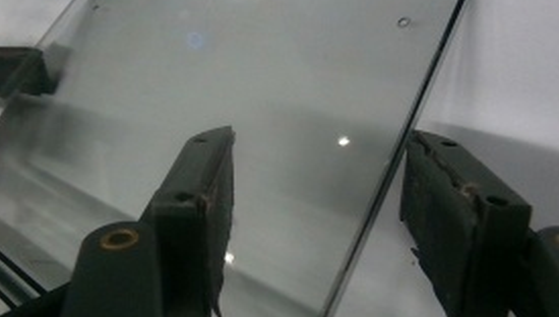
The real-world distance between pixel x=139, y=86 and pixel x=238, y=259 is approximately 0.09 m.
The estimated distance from pixel x=454, y=183 to pixel x=122, y=13 is 0.18 m.
Measured from the camera, pixel x=122, y=13 is 0.20 m away.
Measured from the camera, pixel x=466, y=173 is 0.08 m away.
The distance from the camera to pixel x=139, y=86 is 0.19 m.
Along the camera's viewing axis, pixel x=454, y=183 is 0.08 m out.
